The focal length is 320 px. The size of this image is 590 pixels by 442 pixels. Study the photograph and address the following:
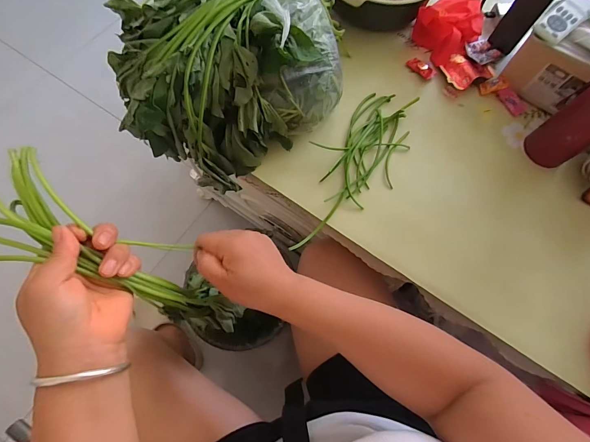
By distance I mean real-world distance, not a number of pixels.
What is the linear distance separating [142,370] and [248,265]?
0.21 m

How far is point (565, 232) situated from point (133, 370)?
0.64 metres

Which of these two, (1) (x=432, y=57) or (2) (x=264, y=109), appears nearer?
(2) (x=264, y=109)

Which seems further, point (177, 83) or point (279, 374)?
point (279, 374)

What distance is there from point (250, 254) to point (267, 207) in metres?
0.41

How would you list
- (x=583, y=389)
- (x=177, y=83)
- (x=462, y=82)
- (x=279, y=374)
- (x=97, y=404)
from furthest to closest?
1. (x=279, y=374)
2. (x=462, y=82)
3. (x=583, y=389)
4. (x=177, y=83)
5. (x=97, y=404)

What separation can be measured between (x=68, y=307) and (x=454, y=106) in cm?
60.3

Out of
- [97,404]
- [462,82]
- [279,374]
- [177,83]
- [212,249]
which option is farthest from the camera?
[279,374]

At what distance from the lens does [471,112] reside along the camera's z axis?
537 mm

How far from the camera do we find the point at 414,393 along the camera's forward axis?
1.055 feet

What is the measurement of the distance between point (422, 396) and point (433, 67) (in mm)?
535

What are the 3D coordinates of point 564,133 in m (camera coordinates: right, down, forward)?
(0.399, -0.131, 0.453)

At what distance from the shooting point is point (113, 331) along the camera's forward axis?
0.28 m

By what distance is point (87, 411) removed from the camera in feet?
0.86

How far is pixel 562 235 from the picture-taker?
492 millimetres

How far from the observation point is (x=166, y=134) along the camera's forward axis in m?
0.42

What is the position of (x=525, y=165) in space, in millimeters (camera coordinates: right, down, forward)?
(375, -92, 504)

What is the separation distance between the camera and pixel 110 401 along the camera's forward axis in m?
0.28

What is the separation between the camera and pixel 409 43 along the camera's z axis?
0.59 meters

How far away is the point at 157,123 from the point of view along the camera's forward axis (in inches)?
15.60

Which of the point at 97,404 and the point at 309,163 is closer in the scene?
the point at 97,404

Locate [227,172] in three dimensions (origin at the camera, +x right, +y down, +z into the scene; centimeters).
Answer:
(-10.4, -7.7, 49.5)

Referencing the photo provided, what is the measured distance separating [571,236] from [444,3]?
48.3 centimetres
